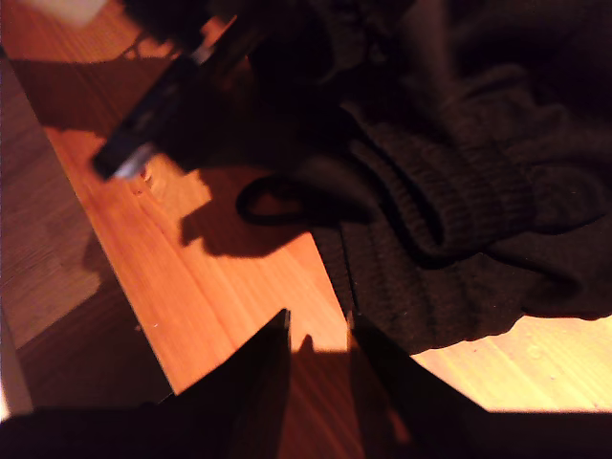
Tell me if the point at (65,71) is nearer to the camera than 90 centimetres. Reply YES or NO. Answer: YES
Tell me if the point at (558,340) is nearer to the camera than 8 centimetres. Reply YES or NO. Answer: NO
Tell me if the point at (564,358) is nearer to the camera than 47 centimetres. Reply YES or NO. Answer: YES
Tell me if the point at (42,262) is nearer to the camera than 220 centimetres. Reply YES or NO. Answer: YES
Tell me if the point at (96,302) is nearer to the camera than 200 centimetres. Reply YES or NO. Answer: YES
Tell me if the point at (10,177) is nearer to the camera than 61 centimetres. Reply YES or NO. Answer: NO
